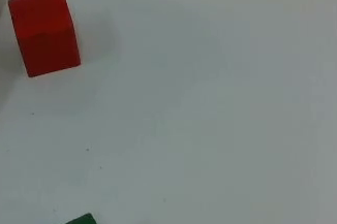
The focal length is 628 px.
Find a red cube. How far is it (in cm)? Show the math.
Position in the image: (43, 32)
Opposite edges: (17, 39), (73, 25)
Size in the image = √((73 - 17)² + (39 - 25)²) = 58 px
True size ≈ 4.8 cm
Depth = focal length · true size / size in the image = 628 · 4.8 / 58 = 52.0 cm
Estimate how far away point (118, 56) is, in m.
0.569
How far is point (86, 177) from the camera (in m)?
0.505
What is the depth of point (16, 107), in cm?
54.6
